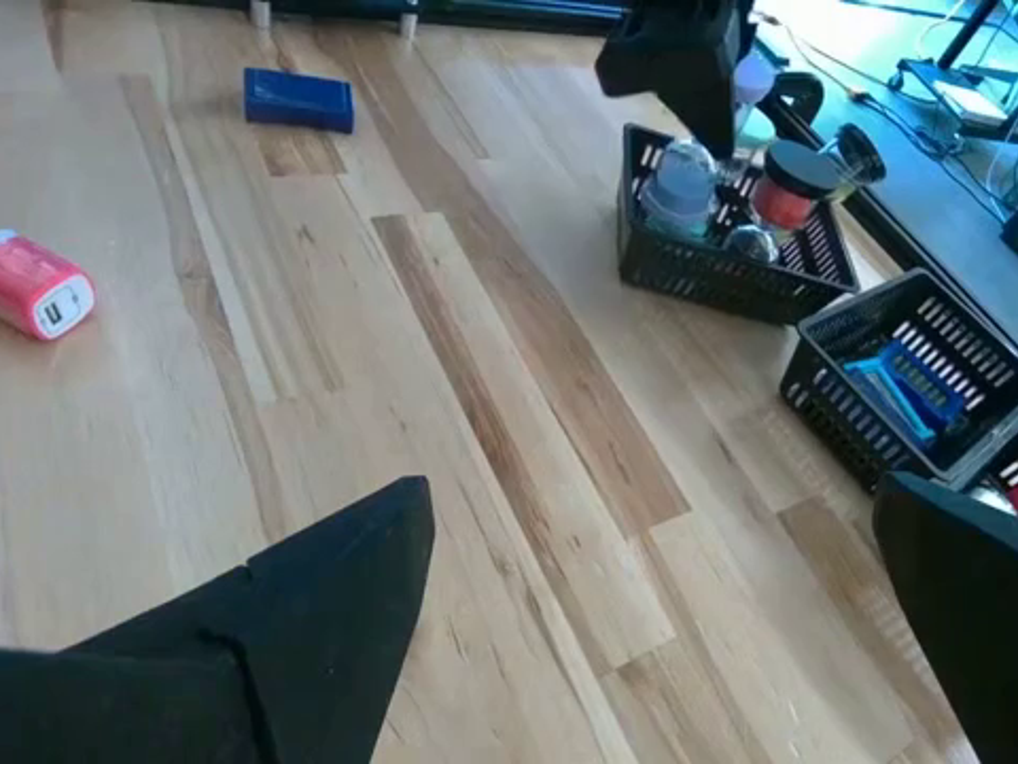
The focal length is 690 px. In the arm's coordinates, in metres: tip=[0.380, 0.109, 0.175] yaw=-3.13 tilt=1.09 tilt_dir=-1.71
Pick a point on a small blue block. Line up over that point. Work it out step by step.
Small blue block: at (289, 98)
Going straight down, the gripper lands at: (486, 758)
Gap right in the image ≈ -0.164 m
Gap up in the image ≈ 0.341 m
Image right, in the arm's axes = (cos(yaw), sin(yaw)) = (cos(-3.13), sin(-3.13)) = (-1.000, -0.012)
Image up, in the arm's axes = (-sin(yaw), cos(yaw)) = (0.012, -1.000)
Move = gap right × image right + gap up × image up = -0.164 × (-1.000, -0.012) + 0.341 × (0.012, -1.000) = (0.168, -0.339) m
Goal = tip + move = (0.380, 0.109) + (0.168, -0.339) = (0.548, -0.230) m
Distance to move = √(0.168² + (-0.339)²) = 0.378 m
Lined up before the move (within 0.02 m)? 0.378 ≥ 0.02, so no
